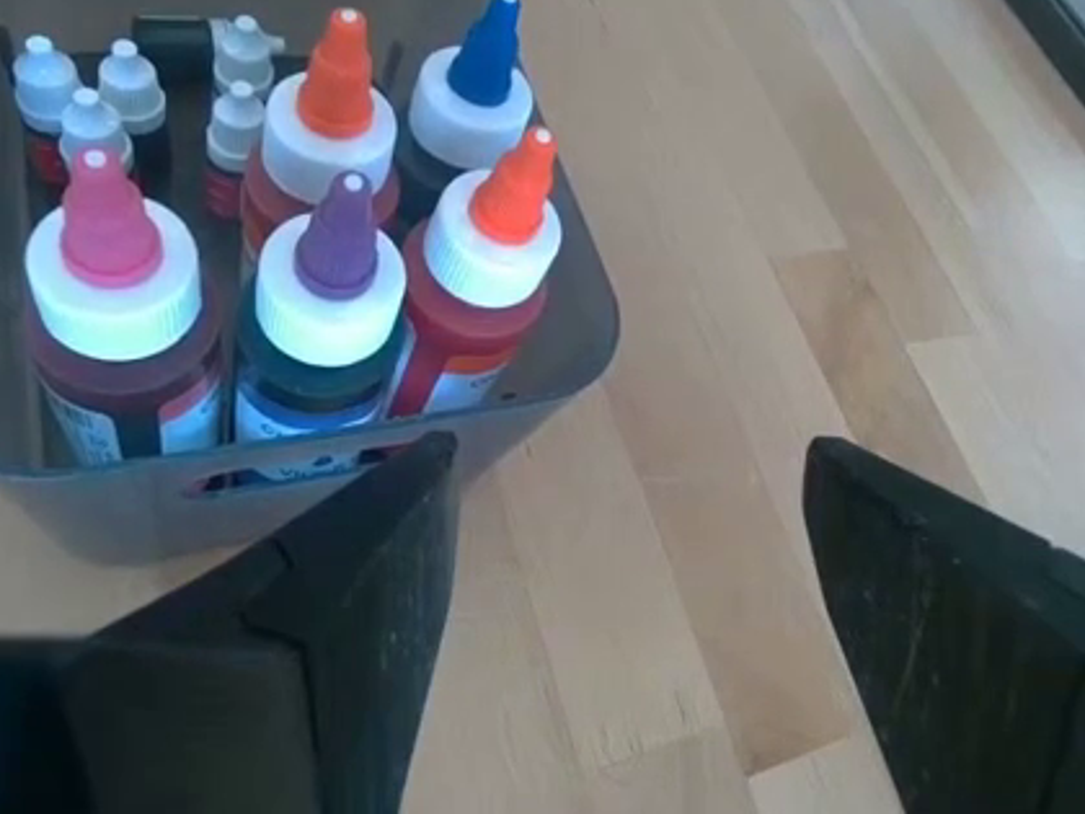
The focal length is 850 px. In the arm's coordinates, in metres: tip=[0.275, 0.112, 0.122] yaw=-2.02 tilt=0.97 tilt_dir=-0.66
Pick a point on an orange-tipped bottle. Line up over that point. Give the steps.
Orange-tipped bottle: at (481, 249)
Spot straight below the gripper: (445, 702)
Offset right in the picture ≈ -0.017 m, ignoring height (the point only appears right of the landing spot because of the viewpoint)
Offset up in the picture ≈ 0.058 m
Picture right, in the arm's axes = (cos(yaw), sin(yaw)) = (cos(-2.02), sin(-2.02)) = (-0.434, -0.901)
Picture up, in the arm's axes = (-sin(yaw), cos(yaw)) = (0.901, -0.434)
Move = offset right · picture right + offset up · picture up = -0.017 · (-0.434, -0.901) + 0.058 · (0.901, -0.434) = (0.060, -0.010) m
New position = tip + move = (0.275, 0.112) + (0.060, -0.010) = (0.335, 0.102) m
Length of the move = √(0.060² + (-0.010)²) = 0.061 m
Lined up before the move (within 0.02 m)? 0.061 ≥ 0.02, so no
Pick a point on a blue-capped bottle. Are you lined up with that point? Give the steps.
Blue-capped bottle: at (474, 99)
Spot straight below the gripper: (445, 702)
Offset right in the picture ≈ -0.021 m, ignoring height (the point only appears right of the landing spot because of the viewpoint)
Offset up in the picture ≈ 0.103 m
Picture right, in the arm's axes = (cos(yaw), sin(yaw)) = (cos(-2.02), sin(-2.02)) = (-0.434, -0.901)
Picture up, in the arm's axes = (-sin(yaw), cos(yaw)) = (0.901, -0.434)
Move = offset right · picture right + offset up · picture up = -0.021 · (-0.434, -0.901) + 0.103 · (0.901, -0.434) = (0.102, -0.026) m
New position = tip + move = (0.275, 0.112) + (0.102, -0.026) = (0.377, 0.086) m
Length of the move = √(0.102² + (-0.026)²) = 0.105 m
Lined up (within 0.02 m)? 0.105 ≥ 0.02, so no
